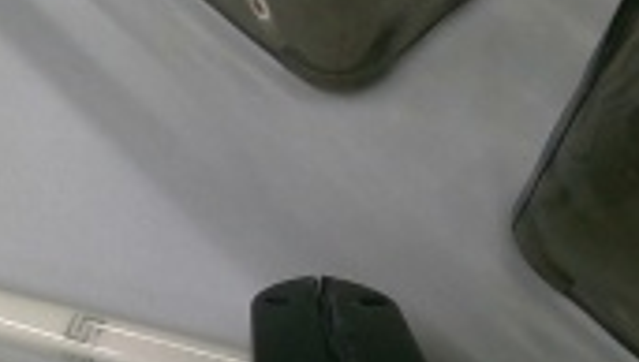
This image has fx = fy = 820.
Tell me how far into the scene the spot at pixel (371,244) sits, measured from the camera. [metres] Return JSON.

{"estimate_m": 0.128}

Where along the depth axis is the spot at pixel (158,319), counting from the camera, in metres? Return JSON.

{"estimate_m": 0.121}

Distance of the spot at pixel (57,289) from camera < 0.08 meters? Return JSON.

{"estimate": false}

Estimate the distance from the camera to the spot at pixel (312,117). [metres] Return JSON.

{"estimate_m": 0.139}

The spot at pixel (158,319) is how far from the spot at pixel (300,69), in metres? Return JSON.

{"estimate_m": 0.049}

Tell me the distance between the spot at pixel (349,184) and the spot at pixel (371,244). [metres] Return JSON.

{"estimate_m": 0.011}

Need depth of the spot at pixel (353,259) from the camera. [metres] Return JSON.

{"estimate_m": 0.127}

